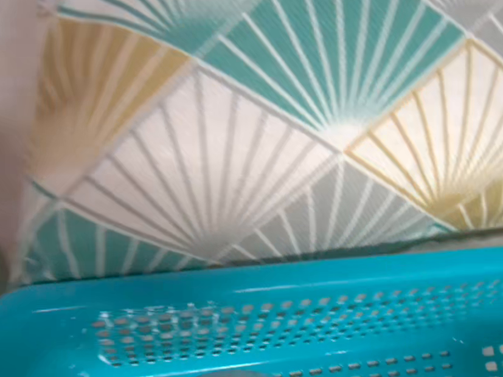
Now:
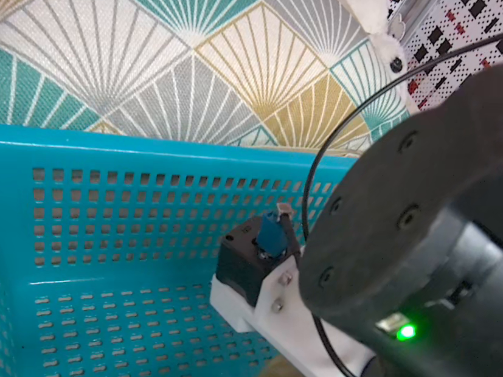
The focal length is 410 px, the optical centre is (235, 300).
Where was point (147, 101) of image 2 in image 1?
[270, 232]
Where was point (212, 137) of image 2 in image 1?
[361, 244]
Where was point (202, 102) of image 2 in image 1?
[348, 216]
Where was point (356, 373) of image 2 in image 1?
out of view
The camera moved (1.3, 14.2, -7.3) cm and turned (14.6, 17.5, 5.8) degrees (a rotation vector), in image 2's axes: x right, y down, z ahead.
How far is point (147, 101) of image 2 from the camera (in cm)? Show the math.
Same point in image 1: (270, 232)
Lens distortion: small, but non-square pixels can throw off triangulation
Depth ≈ 26.5 cm
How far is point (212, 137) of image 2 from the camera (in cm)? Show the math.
Same point in image 1: (361, 244)
Lens distortion: small, but non-square pixels can throw off triangulation
Depth ≈ 30.4 cm
